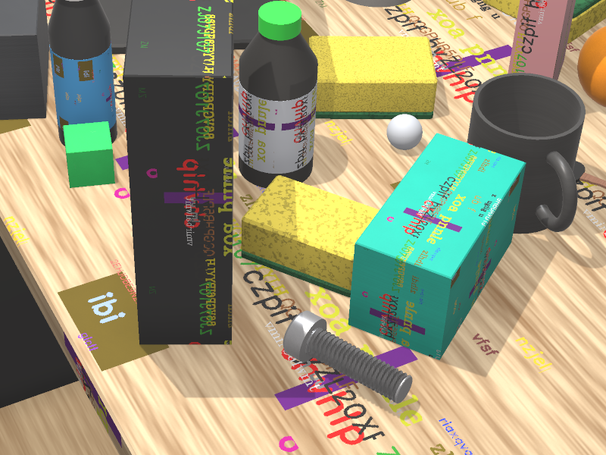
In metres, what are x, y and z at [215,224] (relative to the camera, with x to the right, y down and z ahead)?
(-0.053, -0.002, 0.824)

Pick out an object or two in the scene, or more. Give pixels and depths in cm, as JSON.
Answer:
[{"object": "block", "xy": [89, 154], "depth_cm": 99.1}, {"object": "bottle", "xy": [277, 98], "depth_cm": 96.0}]

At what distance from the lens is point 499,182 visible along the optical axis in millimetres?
913

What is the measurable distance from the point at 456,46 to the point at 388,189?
8.02 inches

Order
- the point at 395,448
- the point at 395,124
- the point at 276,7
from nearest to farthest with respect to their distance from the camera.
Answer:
the point at 395,448 < the point at 276,7 < the point at 395,124

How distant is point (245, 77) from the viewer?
3.162 ft

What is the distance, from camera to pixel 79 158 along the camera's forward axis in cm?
99.1

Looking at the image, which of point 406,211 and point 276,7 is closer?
point 406,211

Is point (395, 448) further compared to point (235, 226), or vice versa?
point (235, 226)

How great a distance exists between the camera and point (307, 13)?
3.923ft

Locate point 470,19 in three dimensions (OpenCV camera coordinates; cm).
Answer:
(14.7, -18.2, 119.8)

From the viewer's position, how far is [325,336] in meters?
0.87

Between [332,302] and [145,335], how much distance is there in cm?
13.1

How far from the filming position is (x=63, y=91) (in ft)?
3.30

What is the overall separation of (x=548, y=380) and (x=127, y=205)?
12.93 inches

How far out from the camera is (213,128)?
77.6 cm

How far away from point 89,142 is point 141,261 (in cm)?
18.2

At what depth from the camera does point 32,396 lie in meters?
1.92
